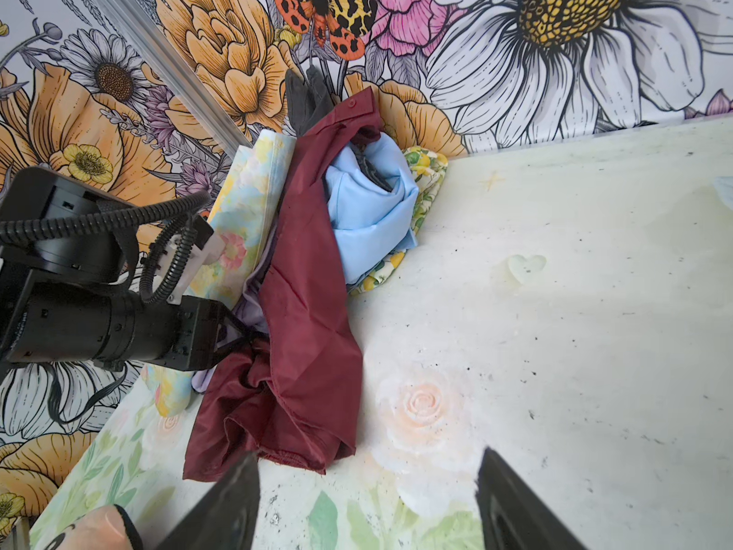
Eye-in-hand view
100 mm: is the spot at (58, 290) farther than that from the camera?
Yes
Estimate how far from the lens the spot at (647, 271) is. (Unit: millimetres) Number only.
244
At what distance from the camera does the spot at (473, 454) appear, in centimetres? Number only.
22.9
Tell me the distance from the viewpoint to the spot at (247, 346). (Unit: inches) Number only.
14.8
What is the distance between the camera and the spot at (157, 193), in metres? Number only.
0.610
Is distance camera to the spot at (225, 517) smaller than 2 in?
No
